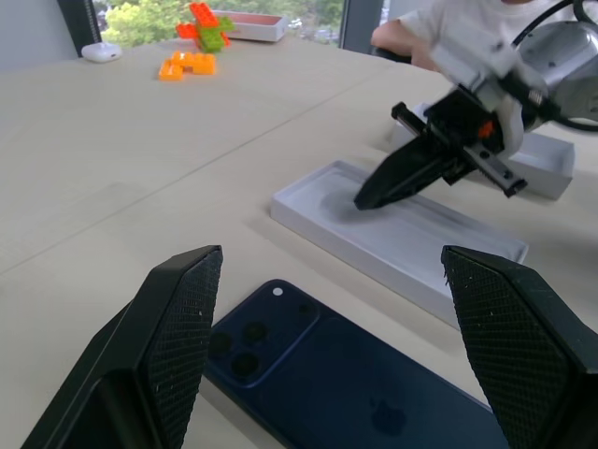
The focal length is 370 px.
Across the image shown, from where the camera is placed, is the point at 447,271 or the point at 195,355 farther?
the point at 447,271

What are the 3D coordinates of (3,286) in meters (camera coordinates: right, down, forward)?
(-0.186, 0.038, 0.228)

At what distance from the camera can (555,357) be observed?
0.060m

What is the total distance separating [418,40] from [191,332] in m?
1.123

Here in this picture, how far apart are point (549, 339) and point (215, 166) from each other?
320mm

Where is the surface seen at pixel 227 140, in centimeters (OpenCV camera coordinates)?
(-7.6, -9.1, 38.9)

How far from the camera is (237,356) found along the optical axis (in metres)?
0.194

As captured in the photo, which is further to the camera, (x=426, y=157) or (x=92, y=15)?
(x=92, y=15)

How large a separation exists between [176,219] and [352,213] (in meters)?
0.140

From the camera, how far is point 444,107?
0.242 m

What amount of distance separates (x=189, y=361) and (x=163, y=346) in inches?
0.52

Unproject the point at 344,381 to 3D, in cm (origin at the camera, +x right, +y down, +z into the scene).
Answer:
(2.3, 8.0, 18.8)

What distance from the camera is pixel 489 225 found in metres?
0.294

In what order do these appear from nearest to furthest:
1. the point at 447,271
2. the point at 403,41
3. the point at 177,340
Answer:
the point at 177,340, the point at 447,271, the point at 403,41

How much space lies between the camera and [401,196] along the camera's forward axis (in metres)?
0.287

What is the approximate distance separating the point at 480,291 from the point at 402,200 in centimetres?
23.5

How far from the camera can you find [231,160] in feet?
1.175

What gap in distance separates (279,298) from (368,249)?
0.081 metres

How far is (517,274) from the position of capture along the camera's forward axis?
0.076 meters

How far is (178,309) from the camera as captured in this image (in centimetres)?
7.2

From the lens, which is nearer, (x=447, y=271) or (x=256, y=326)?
(x=447, y=271)

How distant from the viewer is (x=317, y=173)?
335 millimetres

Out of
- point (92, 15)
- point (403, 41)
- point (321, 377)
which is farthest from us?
point (403, 41)
